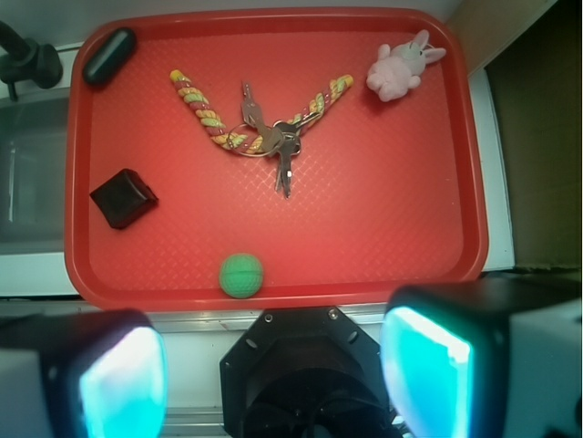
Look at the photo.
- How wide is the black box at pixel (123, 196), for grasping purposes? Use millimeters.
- About 49 millimeters
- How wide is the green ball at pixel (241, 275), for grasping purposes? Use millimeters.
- About 39 millimeters
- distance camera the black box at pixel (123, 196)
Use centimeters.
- About 27.8 centimeters
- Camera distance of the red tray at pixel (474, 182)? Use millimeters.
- About 292 millimeters
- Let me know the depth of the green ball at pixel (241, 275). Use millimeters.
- About 263 millimeters
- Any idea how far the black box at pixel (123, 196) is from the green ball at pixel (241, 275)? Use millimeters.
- About 135 millimeters
